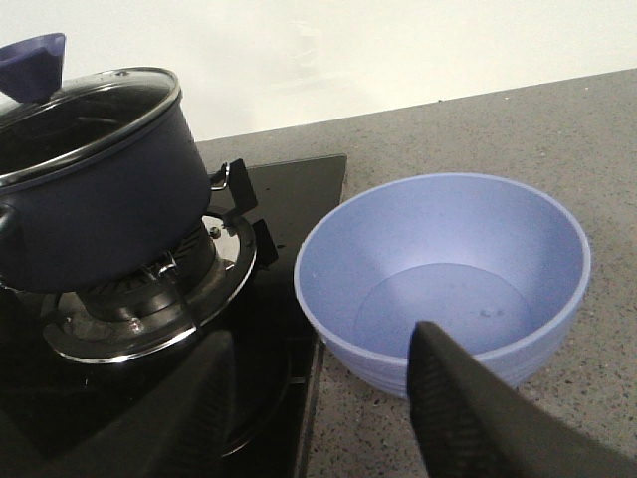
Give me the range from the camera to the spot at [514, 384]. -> Close to 22.2 centimeters.
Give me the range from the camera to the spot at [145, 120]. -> Close to 27.9 centimeters.
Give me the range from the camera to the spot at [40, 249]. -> Close to 28.5 centimeters.
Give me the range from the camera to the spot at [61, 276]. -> Close to 29.7 centimeters.
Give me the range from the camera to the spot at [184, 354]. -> Close to 33.4 centimeters.
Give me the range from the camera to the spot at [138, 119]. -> Close to 27.6 centimeters.
